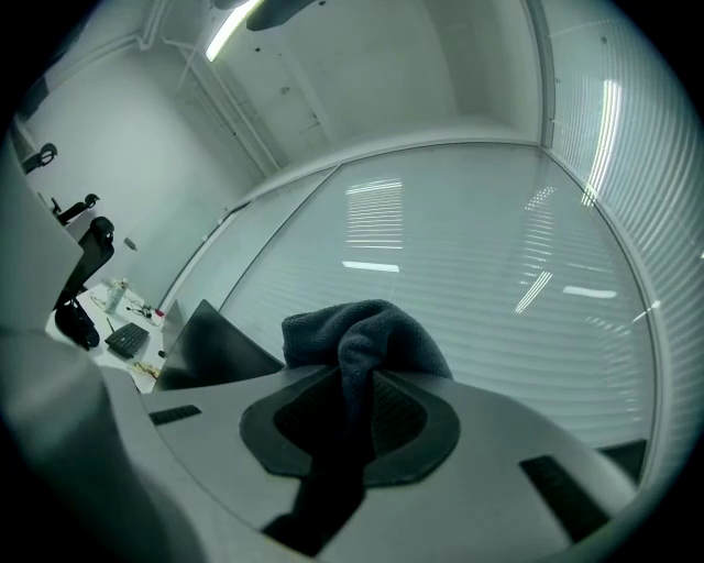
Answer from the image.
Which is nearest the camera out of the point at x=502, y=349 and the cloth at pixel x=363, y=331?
The cloth at pixel x=363, y=331 is nearer.
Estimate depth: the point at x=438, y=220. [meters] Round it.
The point at x=438, y=220 sits about 0.41 m away.
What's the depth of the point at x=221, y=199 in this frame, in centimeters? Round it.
Somewhere near 218 cm.
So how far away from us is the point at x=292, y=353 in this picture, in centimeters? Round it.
About 10 cm.
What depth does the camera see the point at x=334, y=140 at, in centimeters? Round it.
198 cm.
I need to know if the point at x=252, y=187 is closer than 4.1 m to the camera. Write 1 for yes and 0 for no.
1
